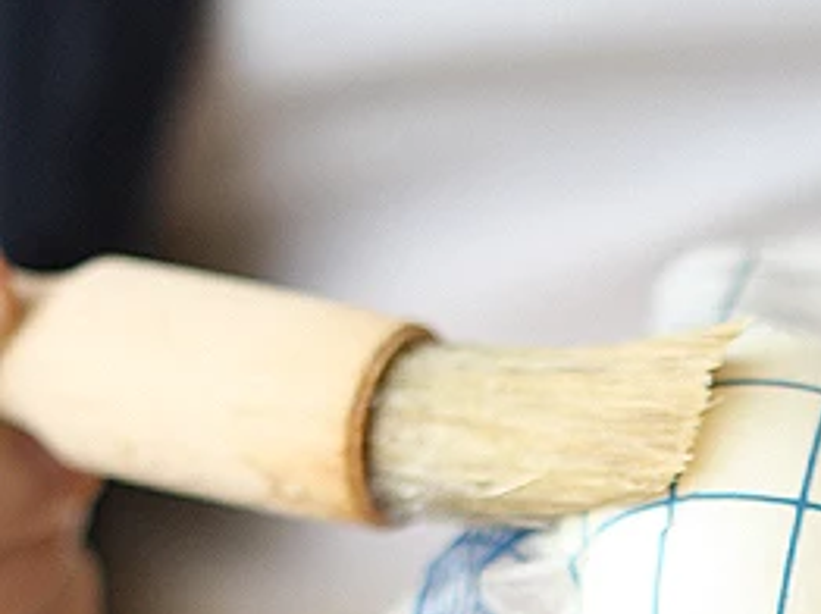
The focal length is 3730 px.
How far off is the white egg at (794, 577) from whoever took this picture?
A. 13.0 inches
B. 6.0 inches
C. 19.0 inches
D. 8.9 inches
C. 19.0 inches
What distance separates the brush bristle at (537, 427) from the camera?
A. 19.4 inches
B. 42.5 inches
A. 19.4 inches
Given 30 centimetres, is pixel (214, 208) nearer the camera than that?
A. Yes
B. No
B. No
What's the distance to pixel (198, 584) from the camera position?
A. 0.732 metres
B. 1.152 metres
A. 0.732 metres
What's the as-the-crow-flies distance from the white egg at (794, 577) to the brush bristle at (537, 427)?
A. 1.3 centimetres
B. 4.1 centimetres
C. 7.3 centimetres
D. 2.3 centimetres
B. 4.1 centimetres
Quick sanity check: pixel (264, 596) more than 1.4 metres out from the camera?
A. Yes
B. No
B. No
